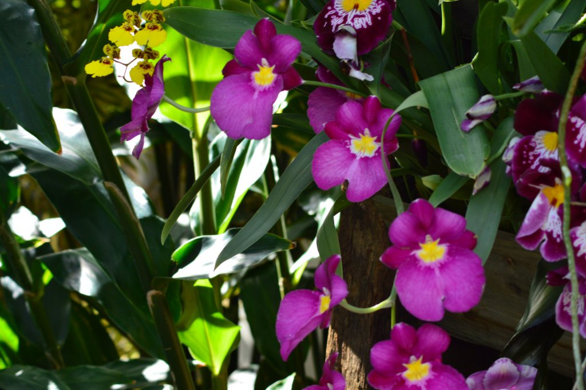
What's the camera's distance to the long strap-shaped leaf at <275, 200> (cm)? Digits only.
77
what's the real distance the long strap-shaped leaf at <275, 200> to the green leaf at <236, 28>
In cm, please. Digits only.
14
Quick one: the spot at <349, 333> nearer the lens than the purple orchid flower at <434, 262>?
no
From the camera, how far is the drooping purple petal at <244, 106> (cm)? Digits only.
72
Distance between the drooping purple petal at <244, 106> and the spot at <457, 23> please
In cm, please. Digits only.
22
